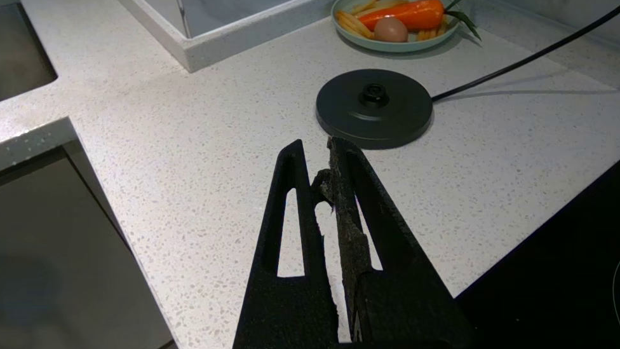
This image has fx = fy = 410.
Tell me how far it is between the white speckled counter @ (190, 143) and the hob panel @ (615, 262).
=> approx 43.5 cm
Tell me how far it is between the spot at (563, 100) and the spot at (519, 157).
=> approx 12.4 cm
Tell me how far it is between the spot at (57, 218) and the spot at (130, 323).
=> approx 39.6 cm
Tell me how far it is between the spot at (5, 328) and the spot at (40, 94).
=> approx 44.1 cm
Which is nearest the camera out of the white speckled counter @ (190, 143) and the hob panel @ (615, 262)?
=> That would be the hob panel.
Tell me the distance from the camera to the spot at (91, 140).
=> I'd say 49.6 cm.
Find the distance between the spot at (519, 157) and the camera.
=> It's 44.8 cm away.
whats closer to the camera the spot at (5, 328) or the spot at (40, 94)
=> Should be the spot at (40, 94).
